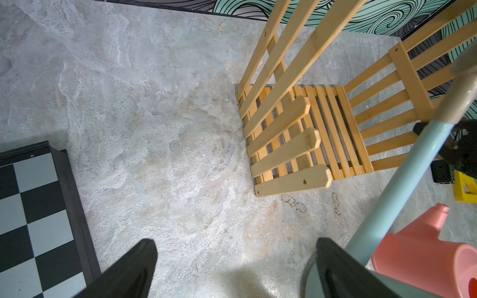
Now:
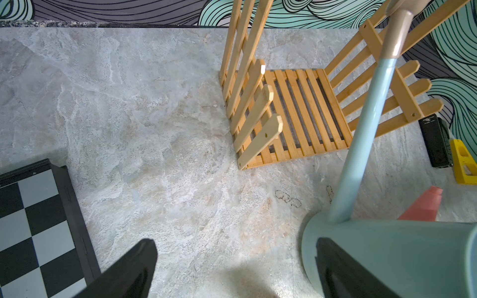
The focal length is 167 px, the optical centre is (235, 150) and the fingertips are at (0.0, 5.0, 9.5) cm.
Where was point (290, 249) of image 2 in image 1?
[292, 254]
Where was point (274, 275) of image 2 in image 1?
[275, 278]
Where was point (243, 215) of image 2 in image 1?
[248, 216]
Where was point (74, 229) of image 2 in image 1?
[73, 219]
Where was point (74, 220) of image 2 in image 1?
[73, 210]
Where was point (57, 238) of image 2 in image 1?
[55, 227]
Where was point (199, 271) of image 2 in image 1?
[201, 271]
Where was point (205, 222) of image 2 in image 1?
[210, 220]
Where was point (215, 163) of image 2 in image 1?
[223, 160]
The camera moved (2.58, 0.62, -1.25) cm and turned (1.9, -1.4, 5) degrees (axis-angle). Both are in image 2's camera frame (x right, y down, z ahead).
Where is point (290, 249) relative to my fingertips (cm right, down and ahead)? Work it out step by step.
Match in image 1: (292, 254)
Lens distortion: small
Without the rotation = (292, 254) rotated by (-1.9, 1.4, -5) degrees = (307, 257)
Disparity in x = 307 − 290 = 17 px
Pixels from centre = 307 − 235 = 72 px
Depth = (focal length × move right − pixels from centre × move ahead) / disparity = (167 × 2.58 − 72 × (-1.25)) / 17 = (430.86 − (-90)) / 17 = 520.86 / 17 = 30.6 cm
Right of the camera ≈ 10.0 cm
Down from the camera ≈ 16.9 cm
From the fingertips = (right, down, depth) − fingertips = (10.0, 16.9, 30.6) − (0.0, 5.0, 9.5) = (10.0, 11.9, 21.1) cm
Between the fingers? no
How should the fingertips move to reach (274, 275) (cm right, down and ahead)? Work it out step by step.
Match in image 1: (275, 278)
Lens distortion: small
Without the rotation = (275, 278) rotated by (-1.9, 1.4, -5) degrees = (292, 284)
Disparity in x = 292 − 274 = 18 px
Pixels from centre = 292 − 235 = 57 px
Depth = (focal length × move right − pixels from centre × move ahead) / disparity = (167 × 2.58 − 57 × (-1.25)) / 18 = (430.86 − (-71.25)) / 18 = 502.11 / 18 = 27.9 cm
Right of the camera ≈ 6.5 cm
Down from the camera ≈ 19.4 cm
From the fingertips = (right, down, depth) − fingertips = (6.5, 19.4, 27.9) − (0.0, 5.0, 9.5) = (6.5, 14.4, 18.4) cm
Between the fingers? no
